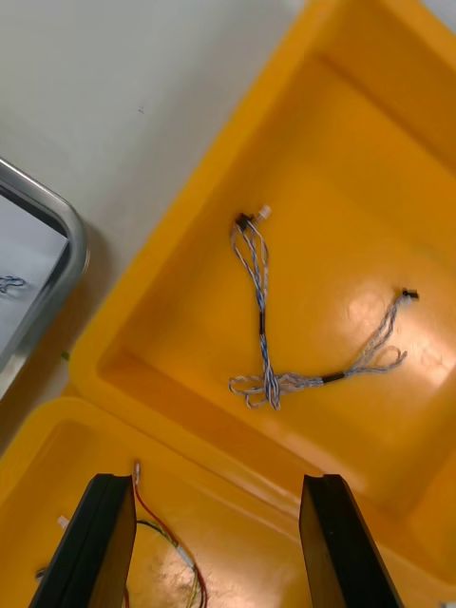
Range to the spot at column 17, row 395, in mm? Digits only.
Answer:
286
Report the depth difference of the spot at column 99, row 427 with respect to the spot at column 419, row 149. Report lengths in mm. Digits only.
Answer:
-68
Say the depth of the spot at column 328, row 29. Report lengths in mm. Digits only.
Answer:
221
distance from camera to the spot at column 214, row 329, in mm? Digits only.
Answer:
294
